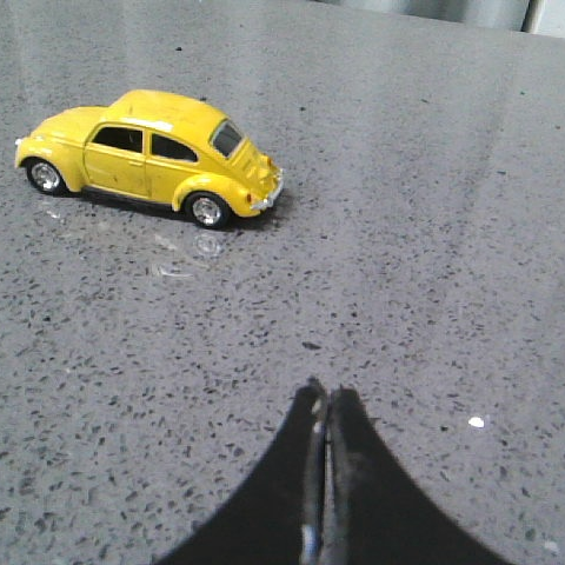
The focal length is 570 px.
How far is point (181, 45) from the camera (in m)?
0.42
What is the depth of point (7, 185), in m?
0.25
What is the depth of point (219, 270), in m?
0.22
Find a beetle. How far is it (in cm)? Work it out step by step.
Position in the image: (150, 155)
Edges: (35, 127), (283, 180)
Span in the image = √((283 − 35)² + (180 − 127)²) = 254 px
Actual span ≈ 10.4 cm
Distance = focal length × actual span ÷ span in the image = 570 × 10.4 ÷ 254 = 23.3 cm
